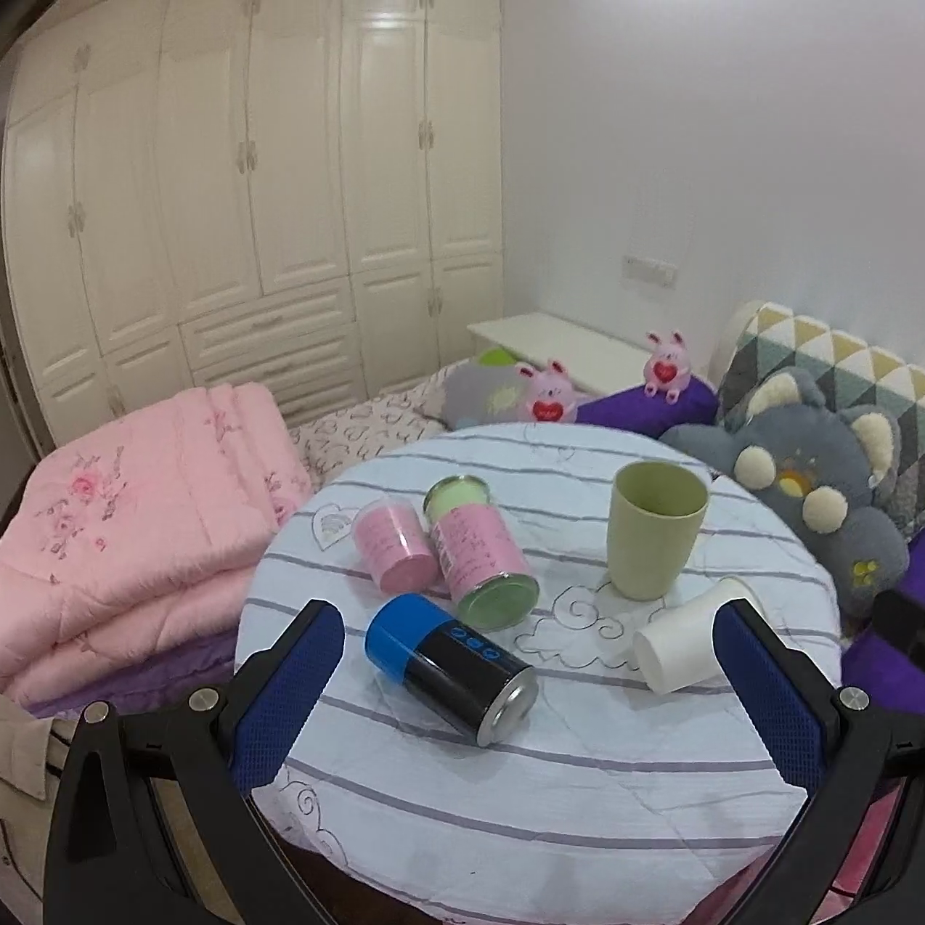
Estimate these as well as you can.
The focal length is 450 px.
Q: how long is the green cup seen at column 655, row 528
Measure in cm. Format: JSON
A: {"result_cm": 12.0}
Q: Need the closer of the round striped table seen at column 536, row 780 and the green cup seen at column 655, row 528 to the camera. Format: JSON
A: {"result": "round striped table"}
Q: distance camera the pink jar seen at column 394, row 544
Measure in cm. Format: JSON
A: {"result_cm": 34.8}
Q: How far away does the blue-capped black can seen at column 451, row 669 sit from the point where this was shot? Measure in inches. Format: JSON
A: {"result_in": 9.9}
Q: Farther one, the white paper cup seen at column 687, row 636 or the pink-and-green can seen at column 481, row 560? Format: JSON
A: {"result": "pink-and-green can"}
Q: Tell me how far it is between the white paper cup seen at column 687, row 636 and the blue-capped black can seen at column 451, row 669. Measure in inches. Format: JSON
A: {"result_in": 6.1}
